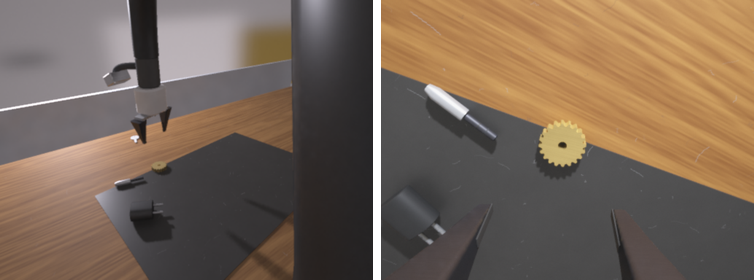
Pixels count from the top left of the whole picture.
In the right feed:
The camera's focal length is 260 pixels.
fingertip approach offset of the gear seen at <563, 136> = 79 mm.
